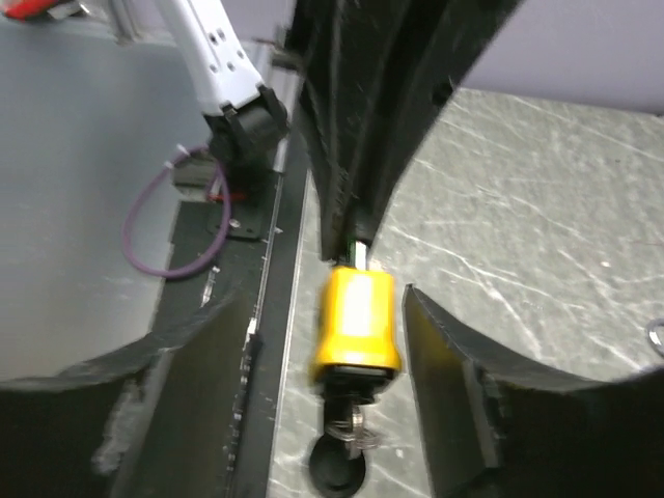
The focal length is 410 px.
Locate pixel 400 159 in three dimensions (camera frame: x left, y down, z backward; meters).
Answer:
(-0.023, -0.033, -0.156)

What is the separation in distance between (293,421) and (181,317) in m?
0.174

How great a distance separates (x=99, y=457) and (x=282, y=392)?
411mm

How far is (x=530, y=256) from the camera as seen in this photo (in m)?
0.568

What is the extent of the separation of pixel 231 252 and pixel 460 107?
457mm

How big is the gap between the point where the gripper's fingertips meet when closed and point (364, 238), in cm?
2.8

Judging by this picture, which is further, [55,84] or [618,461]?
[55,84]

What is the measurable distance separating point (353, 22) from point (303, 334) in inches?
15.80

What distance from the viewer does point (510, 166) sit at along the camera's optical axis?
644 mm

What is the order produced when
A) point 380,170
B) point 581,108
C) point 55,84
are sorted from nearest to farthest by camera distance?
1. point 380,170
2. point 55,84
3. point 581,108

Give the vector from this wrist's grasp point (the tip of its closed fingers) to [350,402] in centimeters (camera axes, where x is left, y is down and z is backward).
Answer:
(-0.9, 3.3, 1.3)

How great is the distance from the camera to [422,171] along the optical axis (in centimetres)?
62.2

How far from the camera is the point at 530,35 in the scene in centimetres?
66.0

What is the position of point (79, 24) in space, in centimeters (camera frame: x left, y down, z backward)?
(44.4, -38.0, -68.9)

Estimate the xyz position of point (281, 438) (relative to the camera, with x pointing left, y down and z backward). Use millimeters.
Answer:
(61, 203, -429)

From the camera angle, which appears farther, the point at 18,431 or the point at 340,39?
the point at 340,39

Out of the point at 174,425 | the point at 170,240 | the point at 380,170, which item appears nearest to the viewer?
the point at 174,425

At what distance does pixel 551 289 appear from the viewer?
54.7 centimetres

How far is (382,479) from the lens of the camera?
42.0 centimetres

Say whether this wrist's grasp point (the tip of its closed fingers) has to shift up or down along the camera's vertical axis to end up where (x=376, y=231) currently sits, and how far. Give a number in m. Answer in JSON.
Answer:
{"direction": "up", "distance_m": 0.024}

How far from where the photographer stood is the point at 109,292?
1.567 ft

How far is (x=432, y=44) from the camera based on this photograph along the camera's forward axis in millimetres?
130

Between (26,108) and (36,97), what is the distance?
0.026 metres

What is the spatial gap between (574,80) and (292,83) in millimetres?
508

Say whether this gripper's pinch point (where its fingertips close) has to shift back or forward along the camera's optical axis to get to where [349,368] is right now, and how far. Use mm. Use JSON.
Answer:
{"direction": "back", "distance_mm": 25}

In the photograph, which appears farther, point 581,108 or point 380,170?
point 581,108

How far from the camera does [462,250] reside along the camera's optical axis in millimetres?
561
